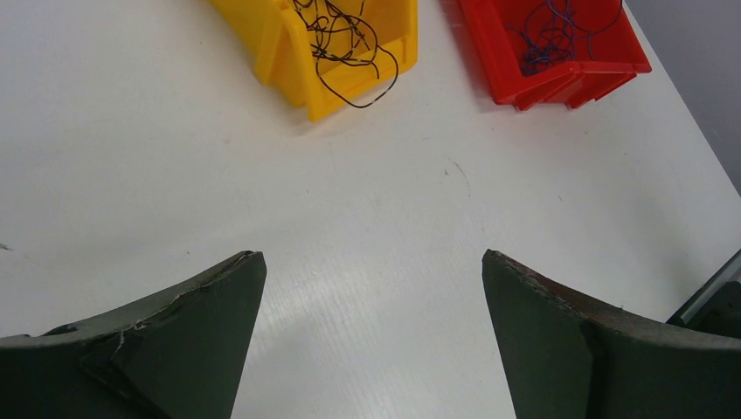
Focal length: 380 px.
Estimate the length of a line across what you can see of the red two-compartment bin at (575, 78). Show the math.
Real size ≈ 17.6 cm
Opposite edges: (480, 55), (645, 55)
Size in the image = 645 - 480 = 165 px
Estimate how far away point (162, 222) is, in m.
0.231
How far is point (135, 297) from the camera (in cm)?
21.4
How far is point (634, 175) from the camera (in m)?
0.451
